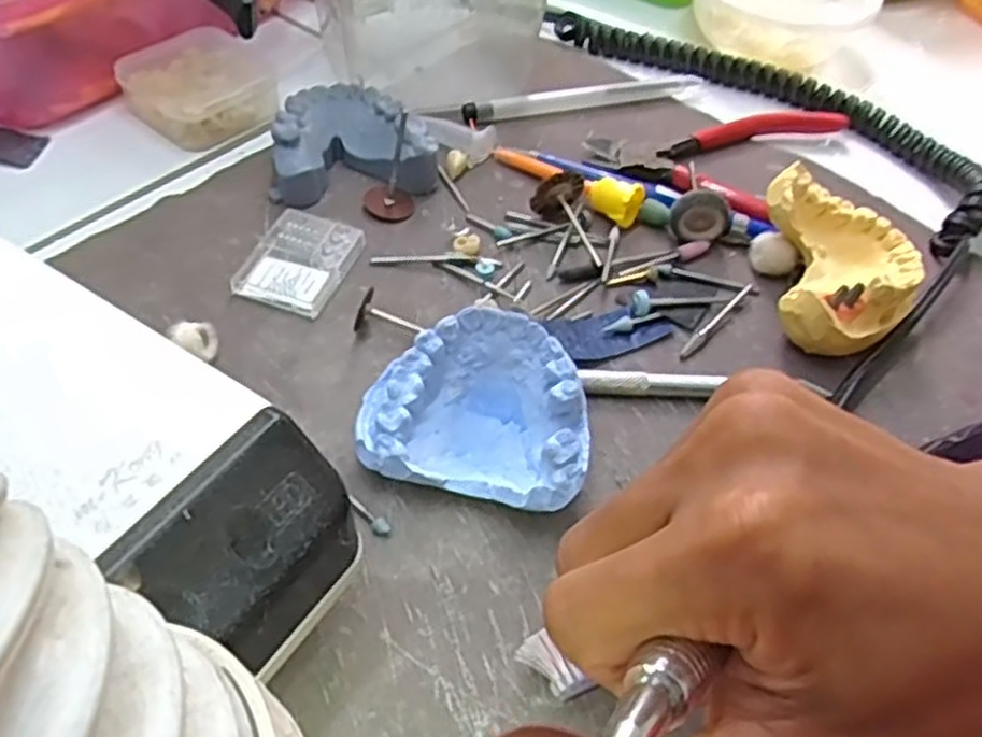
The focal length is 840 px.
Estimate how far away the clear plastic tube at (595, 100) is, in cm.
41.3
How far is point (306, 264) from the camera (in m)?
0.316
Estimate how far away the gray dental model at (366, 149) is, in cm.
35.6
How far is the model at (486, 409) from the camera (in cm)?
26.2
